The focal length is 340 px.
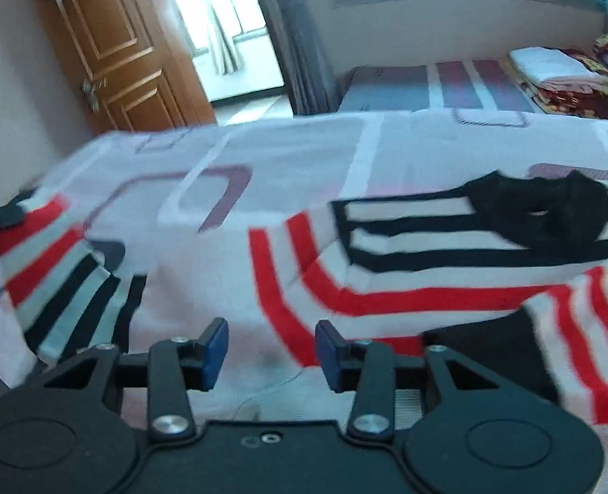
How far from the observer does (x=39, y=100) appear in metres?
1.228

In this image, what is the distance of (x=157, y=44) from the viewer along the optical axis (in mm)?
1731

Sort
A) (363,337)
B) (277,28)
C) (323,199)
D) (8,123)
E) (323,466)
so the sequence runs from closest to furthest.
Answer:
(323,466) → (363,337) → (323,199) → (8,123) → (277,28)

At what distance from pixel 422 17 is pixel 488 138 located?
1.512m

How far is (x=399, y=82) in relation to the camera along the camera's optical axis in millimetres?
1390

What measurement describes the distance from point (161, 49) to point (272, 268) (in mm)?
2160

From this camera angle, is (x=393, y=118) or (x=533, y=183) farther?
(x=393, y=118)

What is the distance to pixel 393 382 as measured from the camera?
74 mm

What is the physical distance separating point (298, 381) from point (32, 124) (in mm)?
1837

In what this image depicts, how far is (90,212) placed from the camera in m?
0.461

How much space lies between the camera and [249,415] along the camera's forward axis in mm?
180

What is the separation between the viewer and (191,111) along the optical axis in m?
2.078

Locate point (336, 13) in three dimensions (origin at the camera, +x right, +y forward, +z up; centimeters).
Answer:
(19.4, 148.9, 122.9)

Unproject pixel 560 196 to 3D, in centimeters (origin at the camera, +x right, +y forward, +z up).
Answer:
(24.7, 25.5, 4.9)

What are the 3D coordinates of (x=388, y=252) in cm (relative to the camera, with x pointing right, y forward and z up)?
(6.6, 26.1, -0.4)

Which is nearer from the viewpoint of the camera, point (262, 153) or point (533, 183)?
point (533, 183)

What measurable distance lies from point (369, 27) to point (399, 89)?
0.497 metres

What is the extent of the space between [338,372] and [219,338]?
0.140 ft

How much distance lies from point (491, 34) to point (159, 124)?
198.3 cm

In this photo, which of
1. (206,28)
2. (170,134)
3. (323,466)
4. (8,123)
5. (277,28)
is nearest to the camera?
(323,466)

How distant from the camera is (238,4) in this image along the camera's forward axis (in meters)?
2.761

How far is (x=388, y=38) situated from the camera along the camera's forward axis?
1518mm

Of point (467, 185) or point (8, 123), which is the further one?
point (8, 123)
